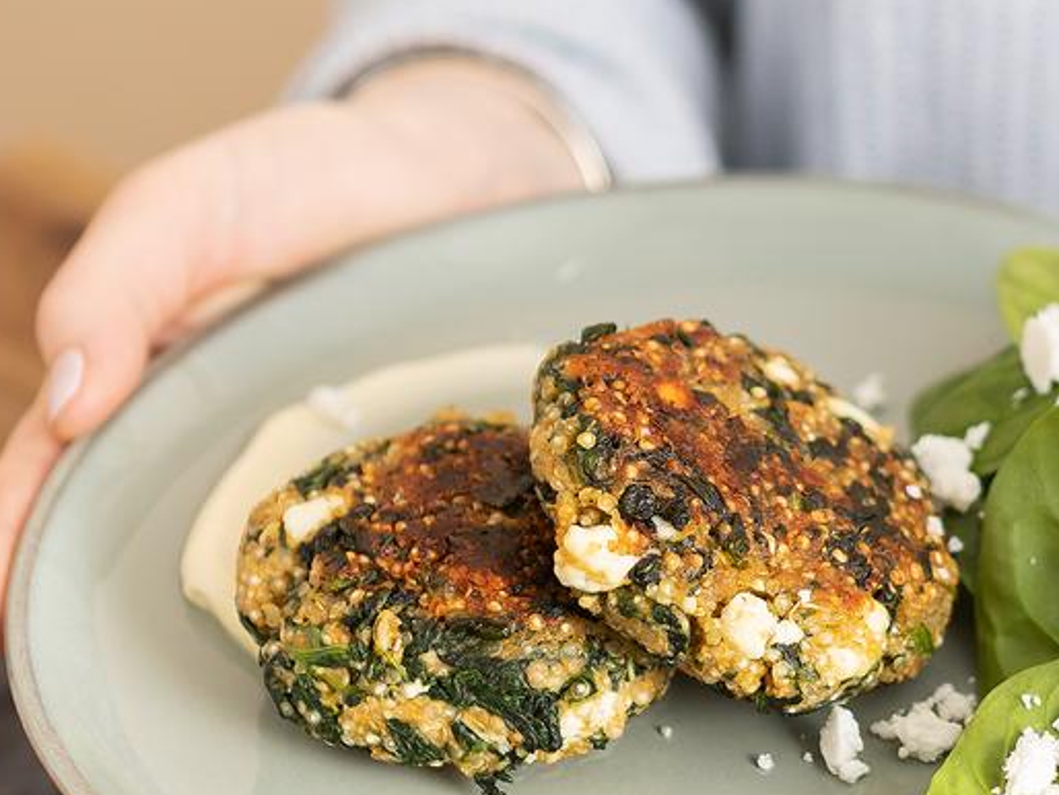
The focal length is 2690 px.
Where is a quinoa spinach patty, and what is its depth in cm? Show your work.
Position in the image: (433, 608)
Edges: (268, 497), (615, 736)
Apparent size = sqrt((615 - 268)**2 + (736 - 497)**2) = 421 px
Real size ~ 7.9 cm
Depth = focal length * real size / apparent size = 2690 * 7.9 / 421 = 50.5 cm
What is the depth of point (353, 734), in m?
0.500
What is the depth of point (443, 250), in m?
0.639
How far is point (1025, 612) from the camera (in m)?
0.529
